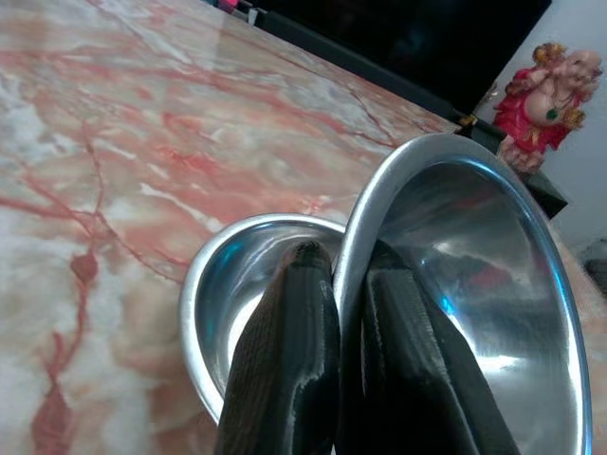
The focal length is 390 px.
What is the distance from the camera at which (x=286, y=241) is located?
27.6 cm

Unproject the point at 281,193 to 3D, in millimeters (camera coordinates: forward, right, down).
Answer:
(370, -23, -31)

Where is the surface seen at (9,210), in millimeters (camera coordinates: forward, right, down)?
(237, -184, -9)

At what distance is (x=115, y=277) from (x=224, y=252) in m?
0.069

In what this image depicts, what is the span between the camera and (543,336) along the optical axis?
6.10 inches

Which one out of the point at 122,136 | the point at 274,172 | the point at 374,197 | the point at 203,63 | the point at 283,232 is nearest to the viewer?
the point at 374,197

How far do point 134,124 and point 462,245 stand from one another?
0.321 meters

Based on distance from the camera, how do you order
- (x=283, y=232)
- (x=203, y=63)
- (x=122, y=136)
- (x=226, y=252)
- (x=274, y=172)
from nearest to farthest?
(x=226, y=252)
(x=283, y=232)
(x=122, y=136)
(x=274, y=172)
(x=203, y=63)

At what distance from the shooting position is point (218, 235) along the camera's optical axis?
230 millimetres

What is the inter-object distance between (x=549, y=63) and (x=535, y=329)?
64.19 inches

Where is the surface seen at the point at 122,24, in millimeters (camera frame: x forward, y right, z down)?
(540, -259, -287)

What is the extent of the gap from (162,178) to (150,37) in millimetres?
340

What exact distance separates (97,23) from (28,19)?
88 mm

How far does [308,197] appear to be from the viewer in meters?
0.385

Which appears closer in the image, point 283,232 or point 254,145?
point 283,232

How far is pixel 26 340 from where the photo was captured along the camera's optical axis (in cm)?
18.6

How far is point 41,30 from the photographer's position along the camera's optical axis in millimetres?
429

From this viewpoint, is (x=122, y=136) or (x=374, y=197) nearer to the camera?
(x=374, y=197)

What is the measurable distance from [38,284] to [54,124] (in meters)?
0.168

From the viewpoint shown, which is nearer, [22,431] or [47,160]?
[22,431]

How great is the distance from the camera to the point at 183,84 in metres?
0.467

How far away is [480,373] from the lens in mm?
62

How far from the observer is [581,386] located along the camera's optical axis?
14.7 cm
